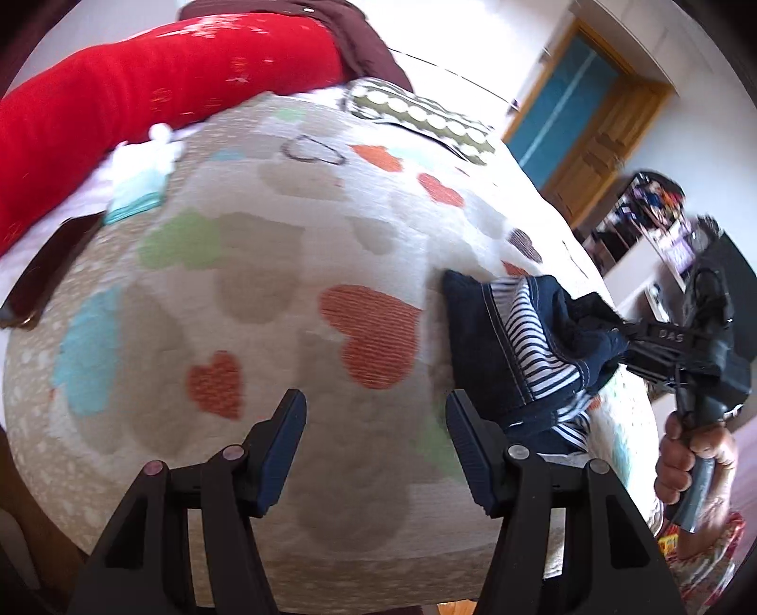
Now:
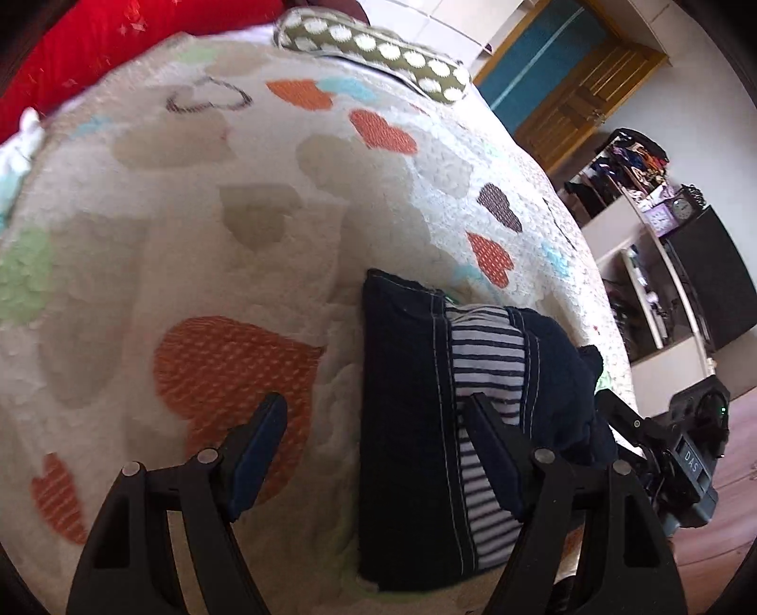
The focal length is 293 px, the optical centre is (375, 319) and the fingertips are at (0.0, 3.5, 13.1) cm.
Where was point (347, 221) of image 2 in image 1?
[428, 246]
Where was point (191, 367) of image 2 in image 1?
[345, 308]
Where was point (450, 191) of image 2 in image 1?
[489, 234]
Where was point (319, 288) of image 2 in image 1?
[417, 279]
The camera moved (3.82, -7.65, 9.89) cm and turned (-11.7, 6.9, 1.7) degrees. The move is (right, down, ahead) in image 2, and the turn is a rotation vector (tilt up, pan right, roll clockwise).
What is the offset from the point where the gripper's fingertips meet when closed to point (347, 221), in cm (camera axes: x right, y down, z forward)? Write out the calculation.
Match in image 1: (428, 246)
Lens distortion: too large to triangulate
Depth ≈ 20.3 cm
Right of the camera ≈ -2.0 cm
Down from the camera ≈ -7.1 cm
From the fingertips = (right, down, depth) - fingertips = (-2.0, -7.1, 20.3) - (0.0, 3.5, 13.1) = (-2.0, -10.6, 7.2) cm
Would the fingertips close on that exact spot? no
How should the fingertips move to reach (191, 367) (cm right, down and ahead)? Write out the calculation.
Match in image 1: (345, 308)
Lens distortion: noticeable, but triangulation still works here
With the camera's turn undone = (345, 308) rotated by (11.7, -6.9, -1.7) degrees = (306, 247)
Shift in y = 247 - 367 = -120 px
Pixels from centre = 247 - 319 = -72 px
Depth = (focal length * move down - pixels from centre * move ahead) / shift = (293 * (-7.65) - (-72) * 9.89) / (-120) = (-2241.45 - (-712.08)) / (-120) = -1529.37 / (-120) = 12.7 cm
Right of the camera ≈ -9.4 cm
Down from the camera ≈ 2.5 cm
From the fingertips = (right, down, depth) - fingertips = (-9.4, 2.5, 12.7) - (0.0, 3.5, 13.1) = (-9.4, -1.0, -0.4) cm
Would the fingertips close on that exact spot? no
